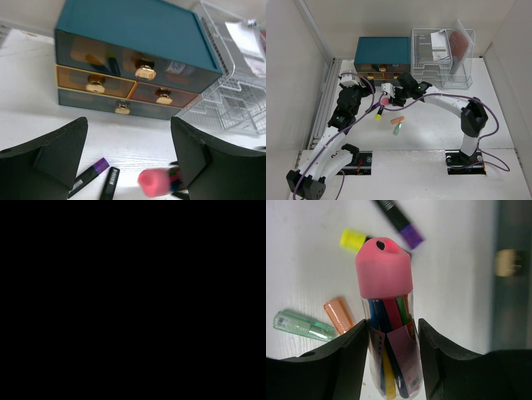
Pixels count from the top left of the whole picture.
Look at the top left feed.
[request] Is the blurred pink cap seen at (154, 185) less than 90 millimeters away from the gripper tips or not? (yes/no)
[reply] no
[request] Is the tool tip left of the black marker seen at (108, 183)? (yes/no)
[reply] no
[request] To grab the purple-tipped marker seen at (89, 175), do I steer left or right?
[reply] left
